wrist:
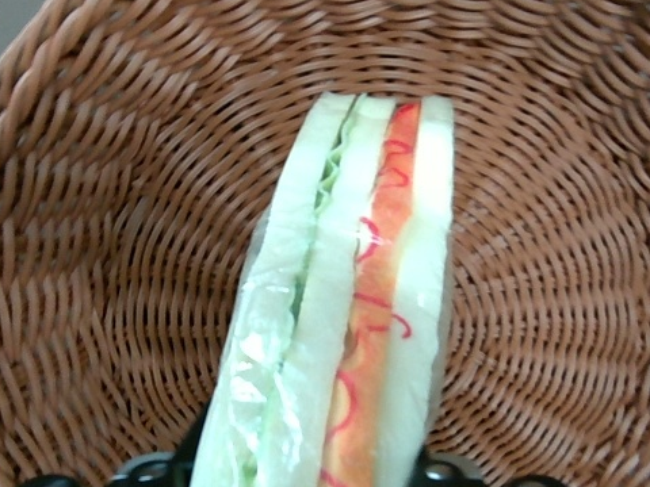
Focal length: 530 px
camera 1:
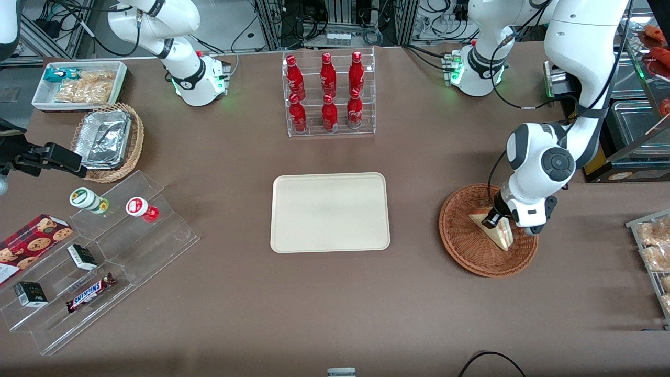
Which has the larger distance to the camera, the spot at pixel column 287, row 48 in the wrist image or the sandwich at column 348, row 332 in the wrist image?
The spot at pixel column 287, row 48 in the wrist image.
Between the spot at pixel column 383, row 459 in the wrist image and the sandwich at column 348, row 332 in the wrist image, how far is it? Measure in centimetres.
3.0 cm.
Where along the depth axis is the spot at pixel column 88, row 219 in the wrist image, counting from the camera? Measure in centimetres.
20.0 cm.
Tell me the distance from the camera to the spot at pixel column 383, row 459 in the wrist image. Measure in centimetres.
11.3 cm.
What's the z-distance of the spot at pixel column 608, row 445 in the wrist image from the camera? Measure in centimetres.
20.7 cm.
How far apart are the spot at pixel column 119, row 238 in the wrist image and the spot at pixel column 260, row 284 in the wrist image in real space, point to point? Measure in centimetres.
9.9 cm.
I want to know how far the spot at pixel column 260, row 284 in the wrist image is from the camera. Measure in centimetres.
13.7 cm.
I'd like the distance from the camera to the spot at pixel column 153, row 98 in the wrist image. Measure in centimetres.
19.0 cm.
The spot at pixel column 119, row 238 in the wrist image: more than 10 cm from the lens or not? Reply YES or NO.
YES.
